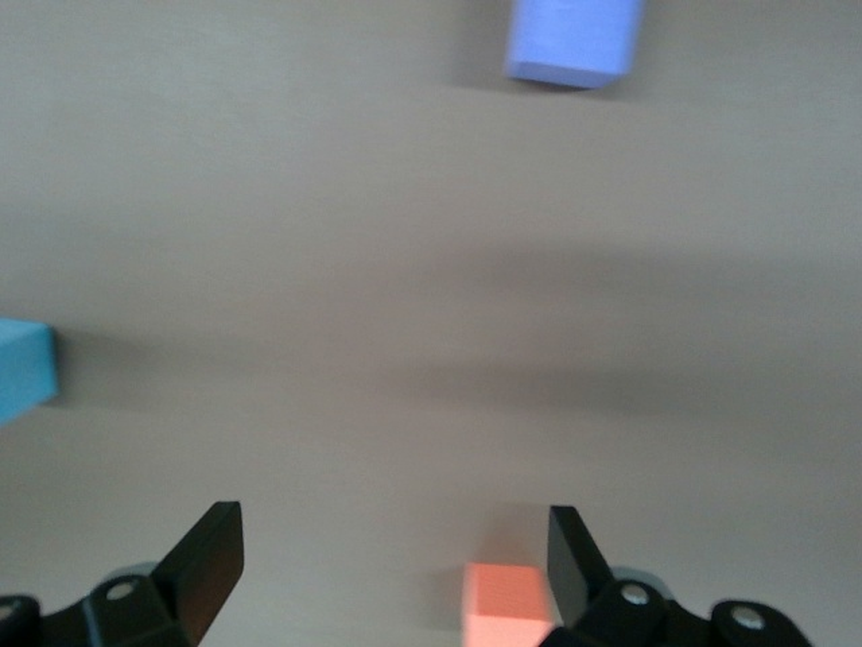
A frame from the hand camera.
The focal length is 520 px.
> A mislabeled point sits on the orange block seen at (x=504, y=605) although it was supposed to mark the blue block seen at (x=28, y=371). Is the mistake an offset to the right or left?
right
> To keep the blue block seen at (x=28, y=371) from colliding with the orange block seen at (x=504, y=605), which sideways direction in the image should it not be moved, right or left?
right
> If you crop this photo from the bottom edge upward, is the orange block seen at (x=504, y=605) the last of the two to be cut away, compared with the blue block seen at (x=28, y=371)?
no
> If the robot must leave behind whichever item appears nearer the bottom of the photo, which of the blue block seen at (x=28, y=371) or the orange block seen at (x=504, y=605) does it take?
the blue block
